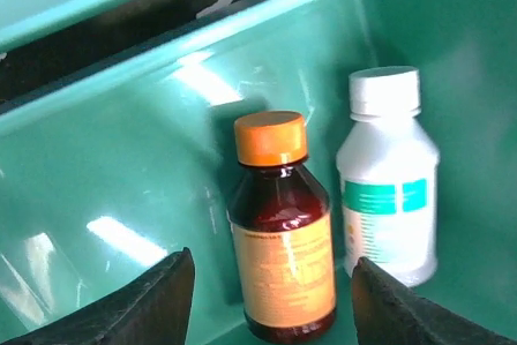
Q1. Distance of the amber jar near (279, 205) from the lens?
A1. About 18.0 cm from the camera.

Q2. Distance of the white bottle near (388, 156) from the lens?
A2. About 19.3 cm from the camera.

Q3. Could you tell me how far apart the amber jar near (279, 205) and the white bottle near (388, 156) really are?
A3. About 5.3 cm, straight-line.

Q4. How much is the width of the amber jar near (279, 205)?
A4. I'd put it at 4.0 cm.

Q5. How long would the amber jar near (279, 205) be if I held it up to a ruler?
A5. It's about 10.0 cm long.

